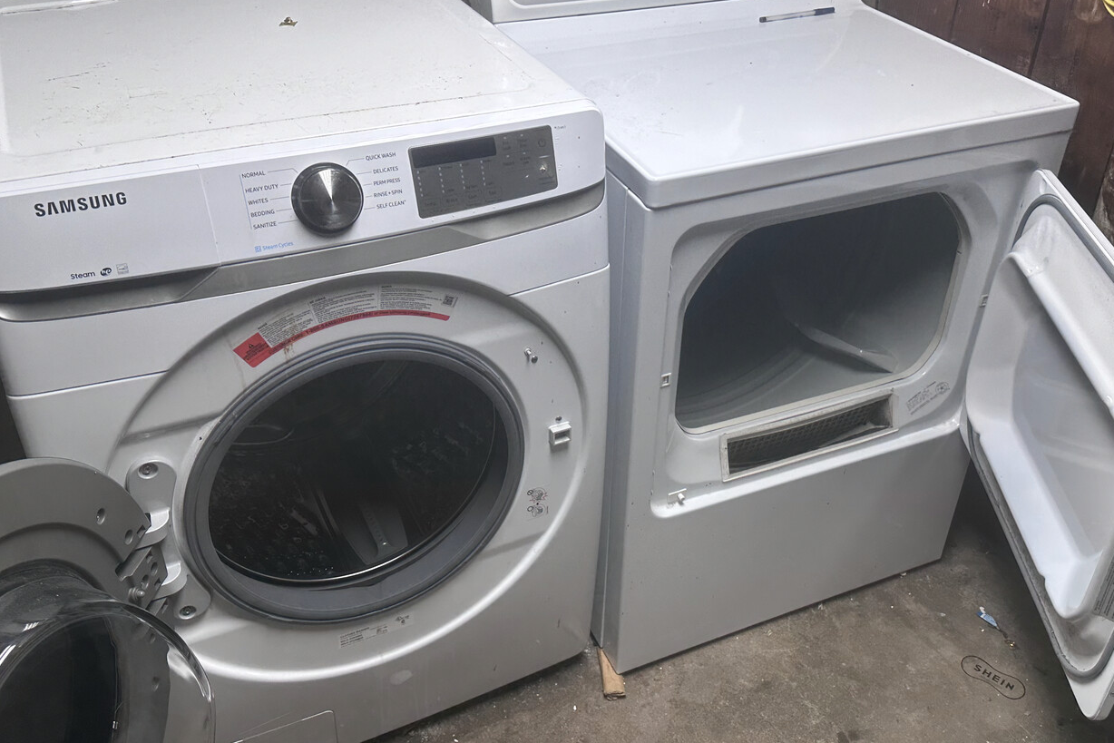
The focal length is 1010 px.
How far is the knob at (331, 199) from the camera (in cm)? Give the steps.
Opposite edges: (326, 162), (326, 235)
True span ≈ 7.7 cm
Apparent span = 235 - 162 = 73 px
Distance from the camera = focal length × true span / apparent span = 1010 × 7.7 / 73 = 106.5 cm
